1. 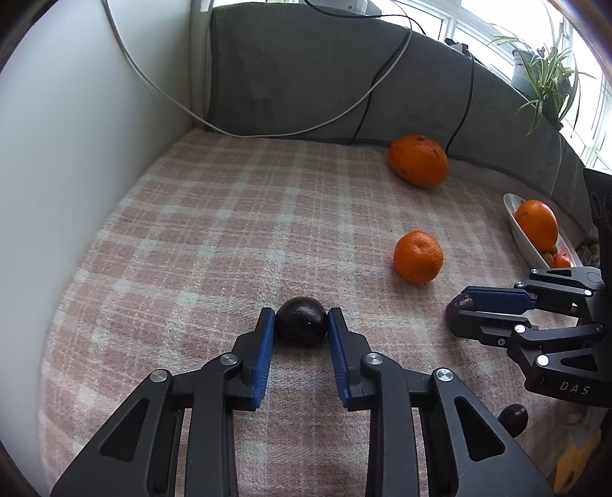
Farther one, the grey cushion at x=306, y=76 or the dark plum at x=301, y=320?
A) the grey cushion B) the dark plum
A) the grey cushion
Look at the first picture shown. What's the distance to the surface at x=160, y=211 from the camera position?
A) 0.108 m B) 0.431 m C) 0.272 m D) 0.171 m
D) 0.171 m
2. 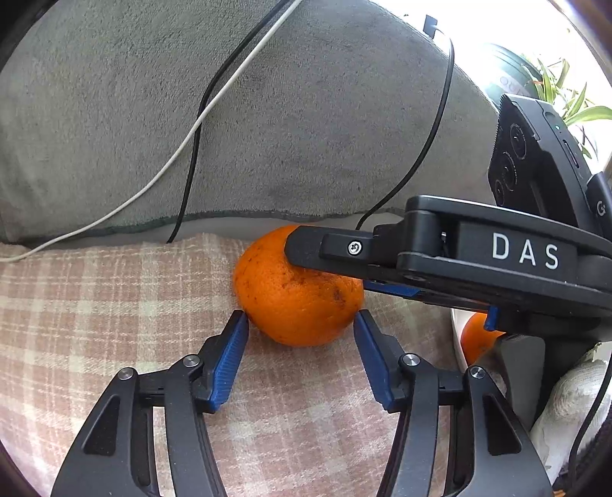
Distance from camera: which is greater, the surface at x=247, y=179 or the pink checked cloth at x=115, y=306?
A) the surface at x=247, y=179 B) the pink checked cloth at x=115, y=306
A) the surface at x=247, y=179
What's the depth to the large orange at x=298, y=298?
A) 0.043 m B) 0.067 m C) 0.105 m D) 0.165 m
C) 0.105 m
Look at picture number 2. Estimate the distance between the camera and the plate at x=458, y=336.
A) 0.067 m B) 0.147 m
B) 0.147 m
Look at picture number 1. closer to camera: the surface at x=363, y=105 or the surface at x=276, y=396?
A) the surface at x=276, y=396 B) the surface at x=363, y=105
A) the surface at x=276, y=396
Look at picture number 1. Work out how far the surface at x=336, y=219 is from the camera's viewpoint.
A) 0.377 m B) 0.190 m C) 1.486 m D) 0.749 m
B) 0.190 m
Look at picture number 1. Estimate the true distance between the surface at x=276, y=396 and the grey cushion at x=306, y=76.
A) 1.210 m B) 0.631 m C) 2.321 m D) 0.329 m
D) 0.329 m
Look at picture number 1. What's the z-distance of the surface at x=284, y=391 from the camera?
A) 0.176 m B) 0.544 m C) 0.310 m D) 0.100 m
D) 0.100 m
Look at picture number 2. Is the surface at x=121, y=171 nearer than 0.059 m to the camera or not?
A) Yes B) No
B) No
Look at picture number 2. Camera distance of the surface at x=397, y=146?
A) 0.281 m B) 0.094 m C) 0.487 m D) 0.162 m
D) 0.162 m
